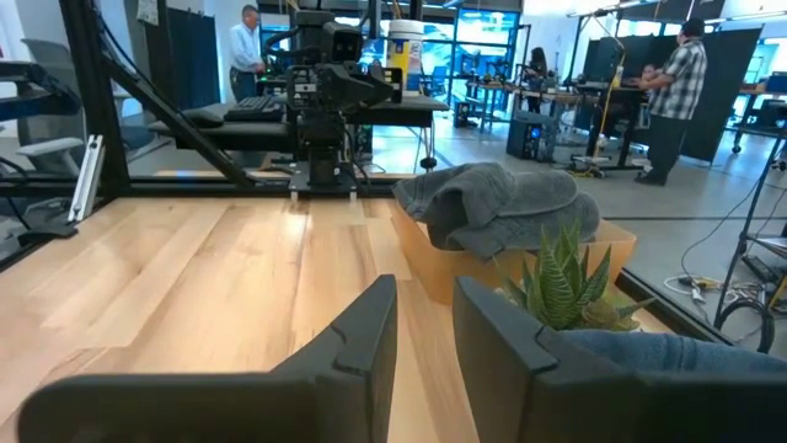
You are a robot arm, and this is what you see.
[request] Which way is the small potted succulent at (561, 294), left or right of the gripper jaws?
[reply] right
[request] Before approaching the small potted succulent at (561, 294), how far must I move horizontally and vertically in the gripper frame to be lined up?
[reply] 10.9 cm to the right, then 9.0 cm down
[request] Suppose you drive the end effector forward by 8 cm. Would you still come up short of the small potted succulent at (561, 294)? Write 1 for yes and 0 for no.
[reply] 1
